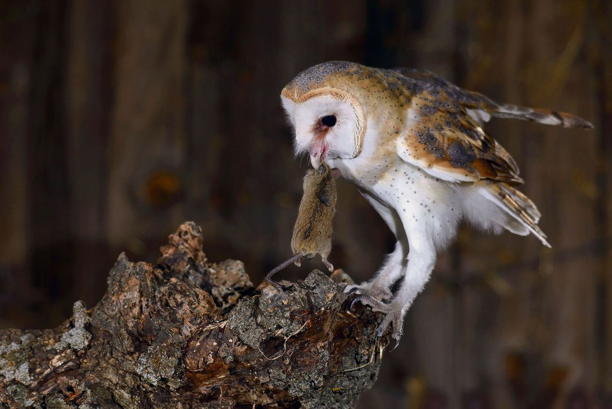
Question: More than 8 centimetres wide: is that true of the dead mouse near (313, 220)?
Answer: Nope

